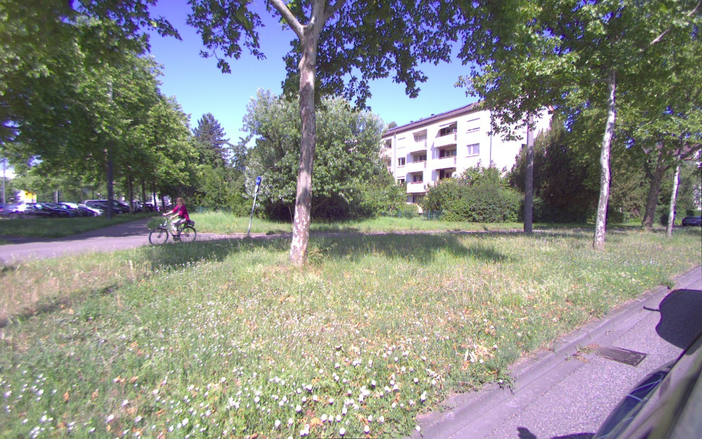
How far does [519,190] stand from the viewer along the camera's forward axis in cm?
3414

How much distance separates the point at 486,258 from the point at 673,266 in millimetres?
4839

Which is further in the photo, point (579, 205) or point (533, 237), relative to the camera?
point (579, 205)

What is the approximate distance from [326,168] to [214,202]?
1487 cm

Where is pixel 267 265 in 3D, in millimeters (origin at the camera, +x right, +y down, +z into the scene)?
(-1726, 1054, 7931)

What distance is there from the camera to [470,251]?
1128 cm

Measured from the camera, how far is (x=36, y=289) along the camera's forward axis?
573 cm

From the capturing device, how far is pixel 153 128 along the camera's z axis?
107 ft

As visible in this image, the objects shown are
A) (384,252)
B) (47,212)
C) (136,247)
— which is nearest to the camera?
(384,252)

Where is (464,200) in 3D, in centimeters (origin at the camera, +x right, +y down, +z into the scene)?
(1004, -122, 3070)

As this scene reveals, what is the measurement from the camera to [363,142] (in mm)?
23929

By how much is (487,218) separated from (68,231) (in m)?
29.0

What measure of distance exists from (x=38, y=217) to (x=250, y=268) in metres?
27.0

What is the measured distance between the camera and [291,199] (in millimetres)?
25299

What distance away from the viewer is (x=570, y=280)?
6605 mm

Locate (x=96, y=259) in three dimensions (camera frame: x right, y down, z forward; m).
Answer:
(-6.19, 1.06, 8.98)

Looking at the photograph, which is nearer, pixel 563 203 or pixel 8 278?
pixel 8 278

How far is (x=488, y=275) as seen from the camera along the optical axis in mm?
7324

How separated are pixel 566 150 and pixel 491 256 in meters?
33.1

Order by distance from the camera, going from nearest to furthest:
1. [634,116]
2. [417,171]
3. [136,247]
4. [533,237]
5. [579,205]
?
[136,247] < [533,237] < [634,116] < [579,205] < [417,171]

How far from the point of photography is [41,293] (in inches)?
224

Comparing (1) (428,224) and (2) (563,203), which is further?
(2) (563,203)

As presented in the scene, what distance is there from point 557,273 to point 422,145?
42486 millimetres
